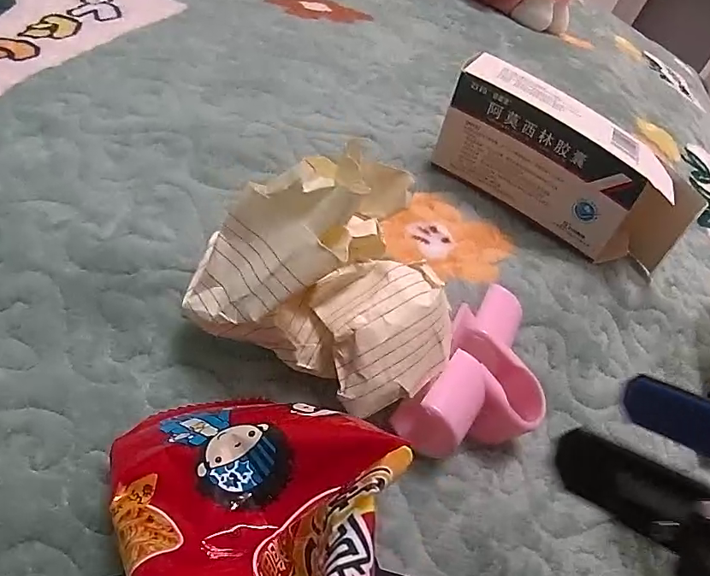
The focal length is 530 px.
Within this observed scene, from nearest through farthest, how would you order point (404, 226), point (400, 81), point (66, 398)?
point (66, 398) → point (404, 226) → point (400, 81)

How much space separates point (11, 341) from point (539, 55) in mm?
525

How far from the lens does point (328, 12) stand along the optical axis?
0.398 m

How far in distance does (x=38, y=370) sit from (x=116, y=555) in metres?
0.061

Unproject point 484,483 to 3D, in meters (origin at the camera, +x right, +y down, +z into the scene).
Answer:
(0.046, 0.064, 0.168)

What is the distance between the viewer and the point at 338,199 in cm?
13.6

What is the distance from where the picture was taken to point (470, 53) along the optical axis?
1.401 feet

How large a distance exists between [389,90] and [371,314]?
0.223 m

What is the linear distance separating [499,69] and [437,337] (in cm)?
16.6

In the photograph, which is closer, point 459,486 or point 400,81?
point 459,486

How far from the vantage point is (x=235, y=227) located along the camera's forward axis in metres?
0.143

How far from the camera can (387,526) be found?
146 millimetres

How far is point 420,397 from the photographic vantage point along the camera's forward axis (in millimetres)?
155

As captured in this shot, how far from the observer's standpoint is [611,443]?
12.0cm

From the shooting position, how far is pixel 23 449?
11.9cm

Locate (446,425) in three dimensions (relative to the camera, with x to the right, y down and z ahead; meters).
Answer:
(0.028, 0.040, 0.154)

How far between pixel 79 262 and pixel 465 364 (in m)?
0.134

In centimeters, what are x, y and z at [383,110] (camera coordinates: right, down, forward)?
(2.0, -10.7, 30.5)

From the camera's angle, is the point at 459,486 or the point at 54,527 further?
the point at 459,486

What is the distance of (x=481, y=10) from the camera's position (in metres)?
0.543

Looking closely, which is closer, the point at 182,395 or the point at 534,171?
the point at 182,395

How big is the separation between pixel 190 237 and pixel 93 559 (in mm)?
119

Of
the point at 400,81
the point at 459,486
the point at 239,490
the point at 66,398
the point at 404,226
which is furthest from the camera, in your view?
the point at 400,81
